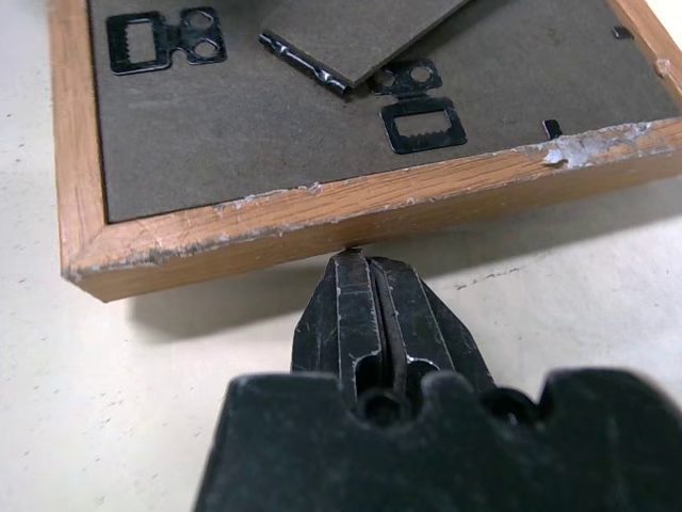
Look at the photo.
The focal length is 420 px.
Could you estimate how far the point at (207, 333) is from the camera? I need it in mm. A rough figure will do. Answer in JSON.
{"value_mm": 111}
Now determine: the point at (358, 37) or the point at (232, 233), which is farther from the camera? Answer in JSON.
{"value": "point at (358, 37)"}
What's the range from the camera to the point at (355, 222)? I need it in mm. A rough figure will do. Answer in JSON.
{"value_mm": 100}
Can you estimate how far the point at (207, 333) is from the point at (324, 43)? I need it in mm. A rough figure will do. Answer in JSON.
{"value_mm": 86}
Compare the depth of the point at (398, 262) and the point at (305, 393). Which is farther? Answer in JSON.
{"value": "point at (398, 262)"}
Estimate depth: the point at (324, 43). I need it in mm. A rough figure will do. Answer in JSON.
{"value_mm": 118}
Please give distance of the point at (305, 393) from the point at (232, 233). I need it in mm. A rough figure will do. Answer in JSON.
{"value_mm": 49}
Tell me the distance between the point at (355, 222) and the point at (358, 37). I need it in mm. A rough figure will do. Answer in JSON.
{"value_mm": 58}
